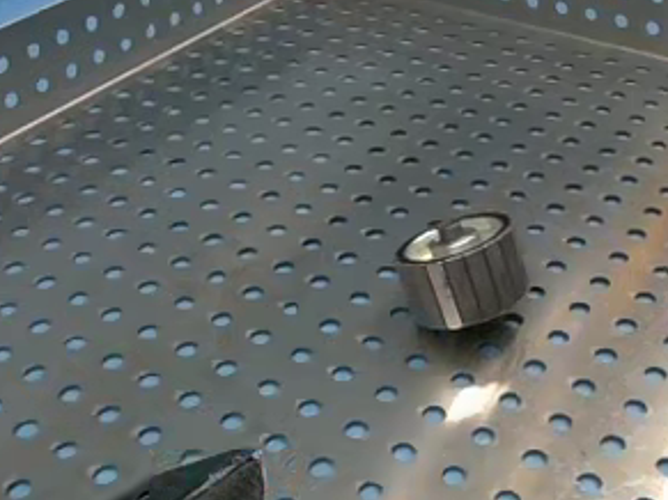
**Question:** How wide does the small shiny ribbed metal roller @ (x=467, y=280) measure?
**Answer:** About 3.3 centimeters.

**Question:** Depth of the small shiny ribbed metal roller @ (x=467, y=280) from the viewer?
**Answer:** About 24.8 centimeters.

